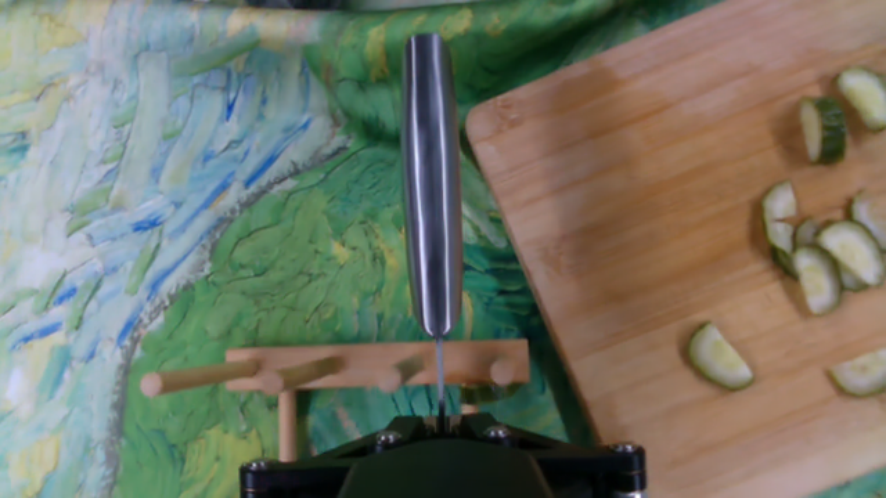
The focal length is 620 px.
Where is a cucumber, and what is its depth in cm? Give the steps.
Pixel: (715, 358)
Edge pixels: (694, 334), (740, 388)
Size in the image = sqrt((740 - 694)^2 + (388 - 334)^2) = 71 px
Real size: about 3.3 cm
Distance from the camera = focal length * real size / size in the image = 620 * 3.3 / 71 = 28.8 cm
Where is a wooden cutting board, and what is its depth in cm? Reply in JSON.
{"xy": [634, 150], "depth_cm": 31.8}
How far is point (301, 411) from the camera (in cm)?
33.5
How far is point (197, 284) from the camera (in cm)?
34.6
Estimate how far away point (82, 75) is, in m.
0.36
